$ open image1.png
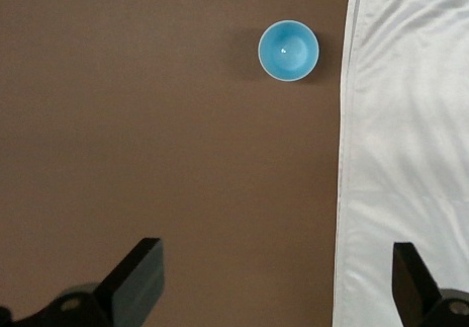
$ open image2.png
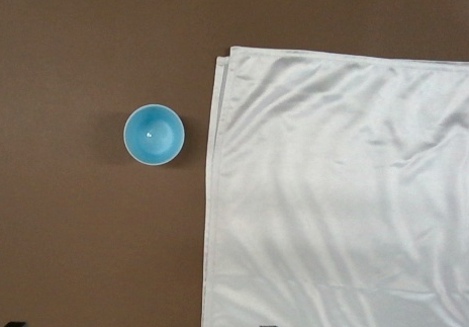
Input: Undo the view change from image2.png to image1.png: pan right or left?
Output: right
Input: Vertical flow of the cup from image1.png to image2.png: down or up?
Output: down
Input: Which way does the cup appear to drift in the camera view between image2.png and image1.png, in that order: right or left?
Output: right
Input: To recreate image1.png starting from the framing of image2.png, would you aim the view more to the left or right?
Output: left
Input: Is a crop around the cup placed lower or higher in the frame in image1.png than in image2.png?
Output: higher
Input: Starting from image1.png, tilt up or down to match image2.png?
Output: up
